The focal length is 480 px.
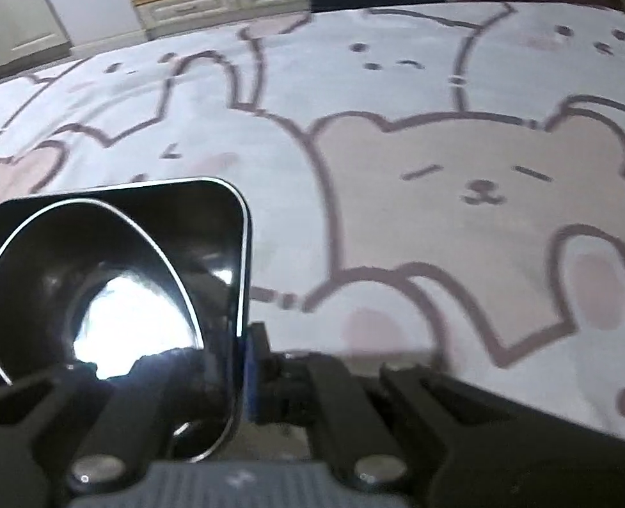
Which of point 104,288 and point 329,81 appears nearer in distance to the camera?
point 104,288

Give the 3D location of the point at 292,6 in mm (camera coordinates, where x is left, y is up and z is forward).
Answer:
(66, 1165, 2035)

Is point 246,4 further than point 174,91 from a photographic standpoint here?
Yes

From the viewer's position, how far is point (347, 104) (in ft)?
1.578

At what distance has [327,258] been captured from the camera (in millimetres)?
381

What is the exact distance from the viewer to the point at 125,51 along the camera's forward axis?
25.01 inches

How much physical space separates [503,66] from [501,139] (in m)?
0.123

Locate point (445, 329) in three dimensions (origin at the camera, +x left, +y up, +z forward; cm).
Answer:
(-9.7, -5.4, 33.2)

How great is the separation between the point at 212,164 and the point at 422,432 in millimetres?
425

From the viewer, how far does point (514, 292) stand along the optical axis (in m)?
0.337

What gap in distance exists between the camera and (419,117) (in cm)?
45.5

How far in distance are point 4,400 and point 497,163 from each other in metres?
0.422

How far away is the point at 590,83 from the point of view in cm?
44.9

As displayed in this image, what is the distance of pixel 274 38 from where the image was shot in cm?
57.4

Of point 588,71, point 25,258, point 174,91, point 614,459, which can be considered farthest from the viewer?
point 174,91

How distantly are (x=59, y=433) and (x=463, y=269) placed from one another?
1.091ft

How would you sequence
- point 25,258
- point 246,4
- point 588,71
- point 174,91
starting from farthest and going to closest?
point 246,4, point 174,91, point 588,71, point 25,258

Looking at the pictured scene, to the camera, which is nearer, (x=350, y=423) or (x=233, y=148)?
(x=350, y=423)

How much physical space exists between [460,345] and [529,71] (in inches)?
13.21

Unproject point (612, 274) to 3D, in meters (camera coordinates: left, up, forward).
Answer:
(-0.244, -0.020, 0.328)

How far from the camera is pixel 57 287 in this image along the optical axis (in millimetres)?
164

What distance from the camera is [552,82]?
0.458m

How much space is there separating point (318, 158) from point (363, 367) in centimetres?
20.8
